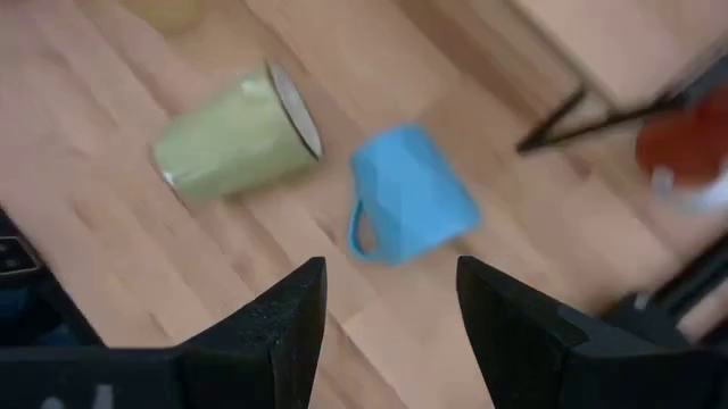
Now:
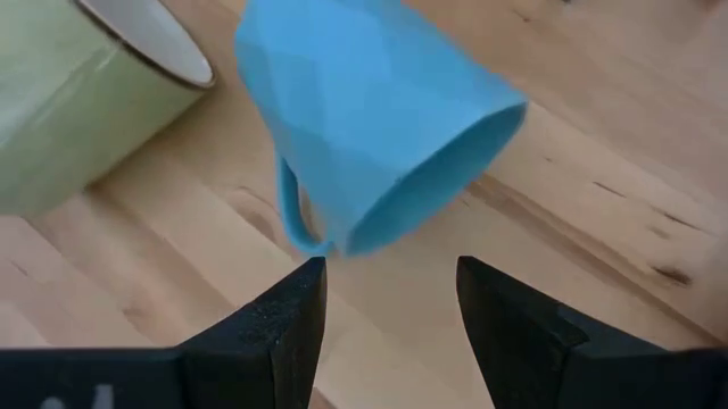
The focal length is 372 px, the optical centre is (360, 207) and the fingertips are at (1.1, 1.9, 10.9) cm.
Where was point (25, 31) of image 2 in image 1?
[255, 117]
